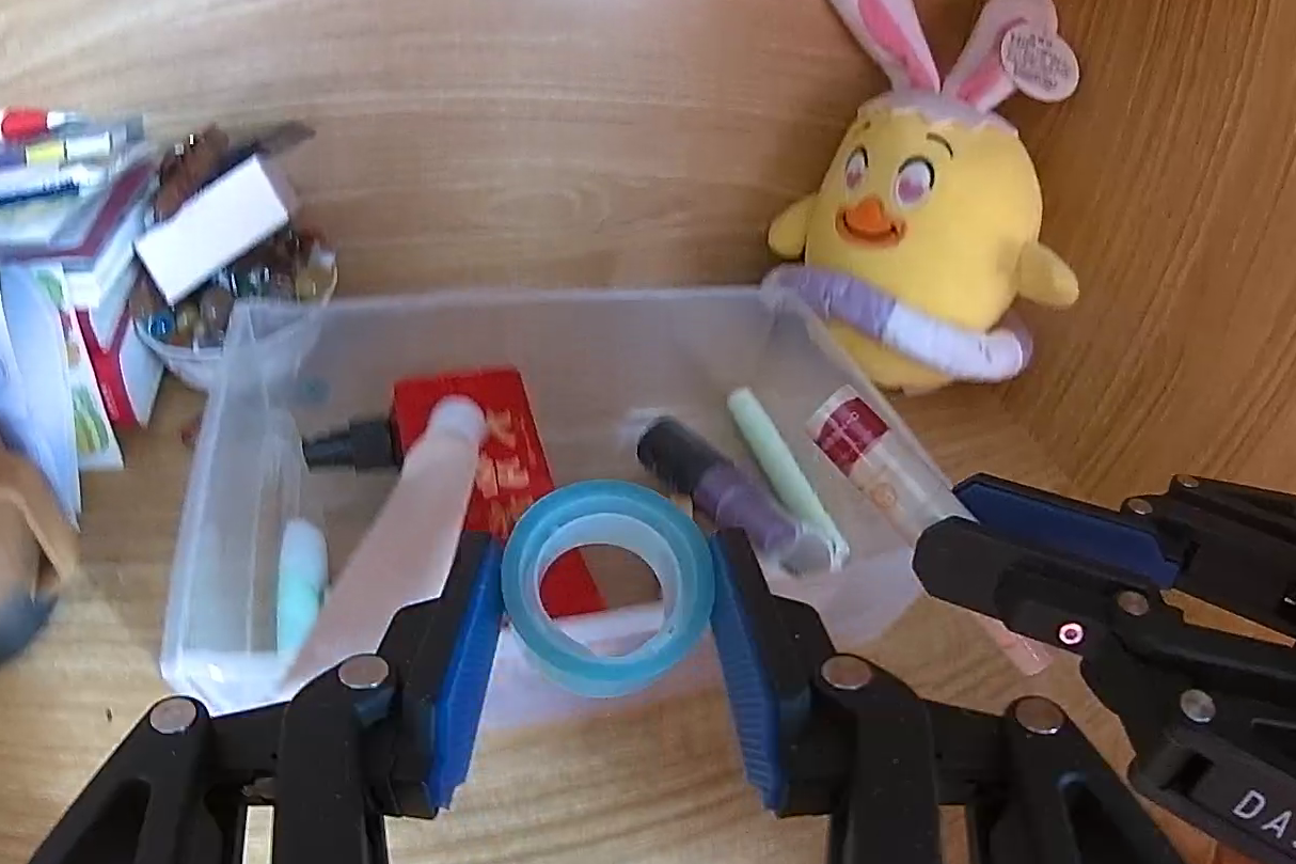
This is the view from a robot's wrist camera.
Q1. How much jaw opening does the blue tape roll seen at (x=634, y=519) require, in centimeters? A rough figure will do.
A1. approximately 4 cm

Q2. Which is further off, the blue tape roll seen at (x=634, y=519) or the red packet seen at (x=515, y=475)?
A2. the red packet

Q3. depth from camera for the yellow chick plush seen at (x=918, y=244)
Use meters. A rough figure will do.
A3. approximately 0.31 m

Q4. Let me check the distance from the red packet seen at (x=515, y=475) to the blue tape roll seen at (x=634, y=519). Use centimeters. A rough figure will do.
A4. approximately 13 cm

